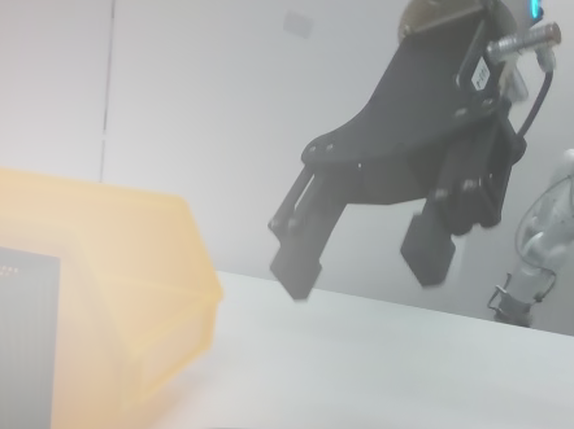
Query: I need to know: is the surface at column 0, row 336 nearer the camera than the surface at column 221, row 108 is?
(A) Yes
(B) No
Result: (A) Yes
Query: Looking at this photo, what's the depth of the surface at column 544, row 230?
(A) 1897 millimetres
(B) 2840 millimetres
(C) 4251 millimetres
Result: (A) 1897 millimetres
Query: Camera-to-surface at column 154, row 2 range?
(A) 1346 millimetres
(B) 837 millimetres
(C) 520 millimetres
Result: (B) 837 millimetres
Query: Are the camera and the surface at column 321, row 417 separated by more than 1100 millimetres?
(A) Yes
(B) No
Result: (B) No
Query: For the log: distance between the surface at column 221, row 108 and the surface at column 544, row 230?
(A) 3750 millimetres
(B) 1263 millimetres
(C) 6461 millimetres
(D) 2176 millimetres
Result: (B) 1263 millimetres
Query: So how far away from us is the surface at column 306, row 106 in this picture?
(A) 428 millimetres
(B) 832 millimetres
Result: (B) 832 millimetres
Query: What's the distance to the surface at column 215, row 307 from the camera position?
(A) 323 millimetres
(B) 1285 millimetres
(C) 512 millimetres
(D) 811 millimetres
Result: (C) 512 millimetres
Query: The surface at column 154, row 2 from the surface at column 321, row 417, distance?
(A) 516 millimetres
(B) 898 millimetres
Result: (A) 516 millimetres
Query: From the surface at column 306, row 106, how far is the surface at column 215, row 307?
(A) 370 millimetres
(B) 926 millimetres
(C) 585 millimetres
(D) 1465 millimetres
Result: (A) 370 millimetres
